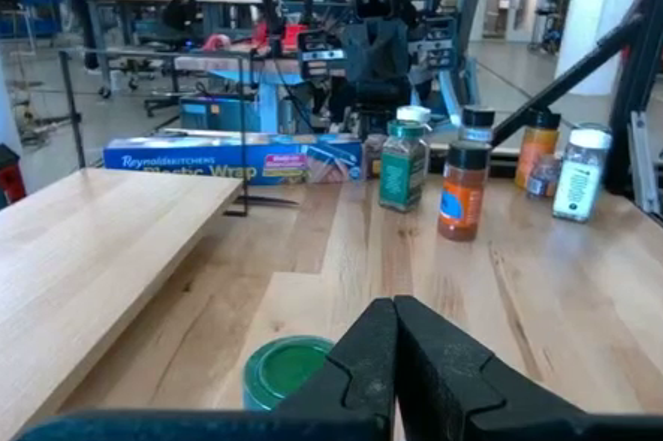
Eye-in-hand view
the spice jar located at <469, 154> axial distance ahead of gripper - 40.2 cm.
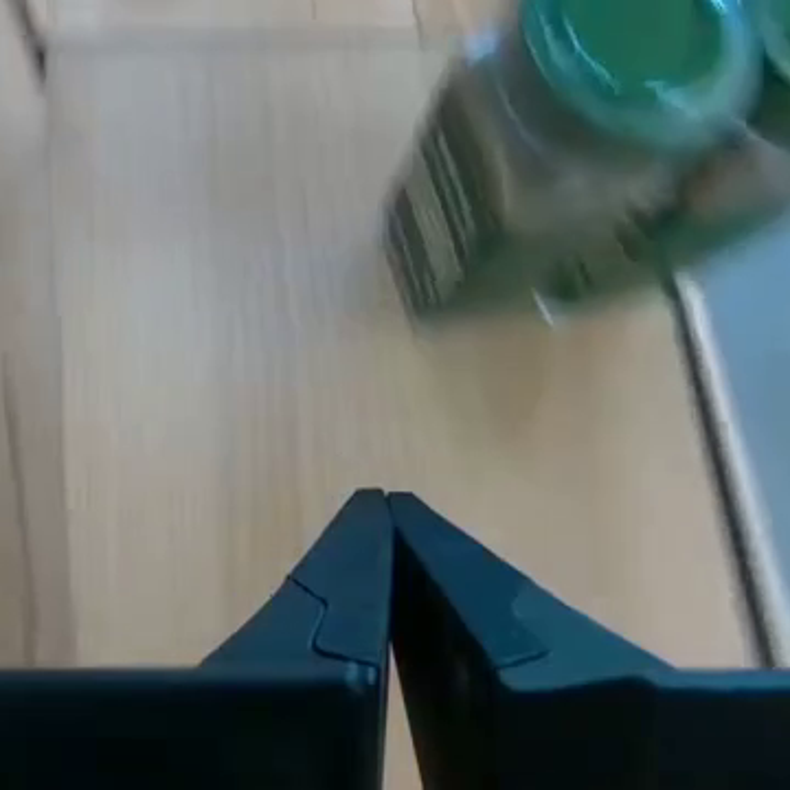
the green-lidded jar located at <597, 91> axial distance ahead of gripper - 4.1 cm.
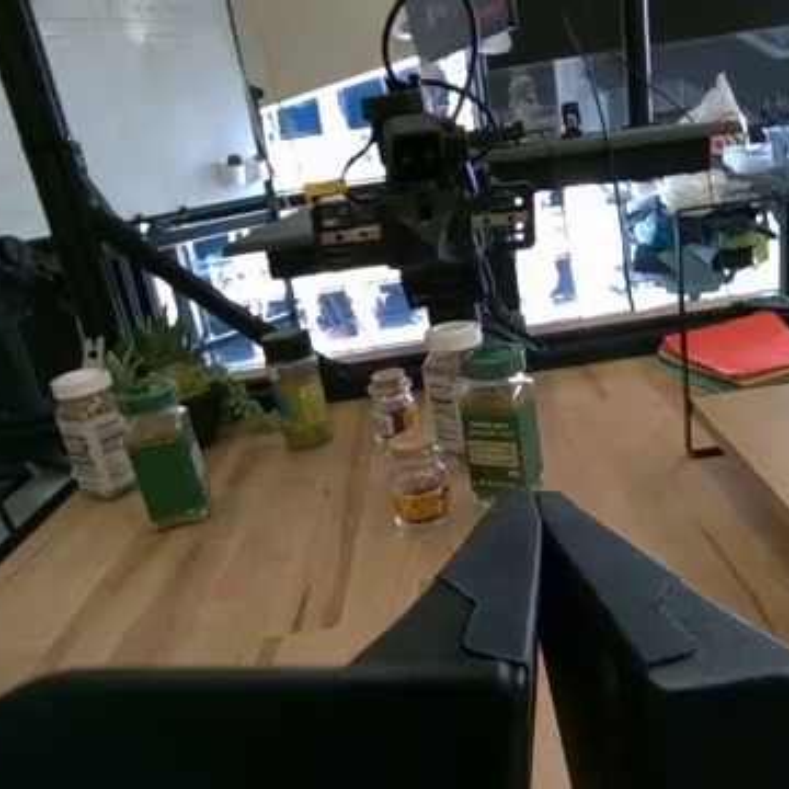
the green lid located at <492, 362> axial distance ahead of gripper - 37.5 cm.
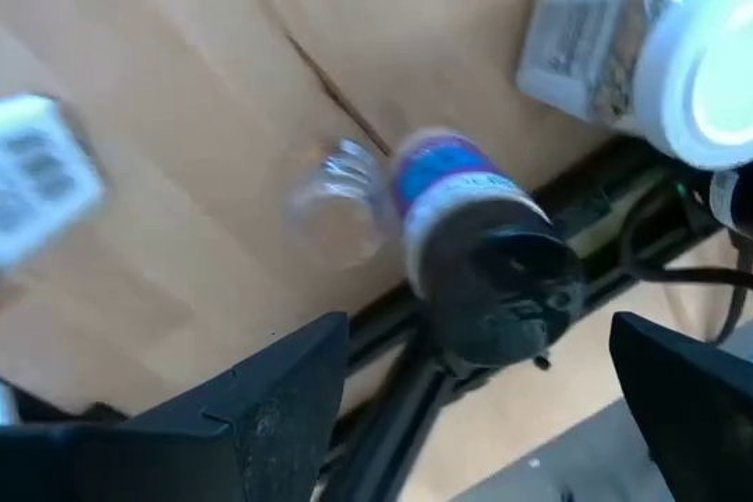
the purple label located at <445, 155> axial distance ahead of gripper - 7.6 cm.
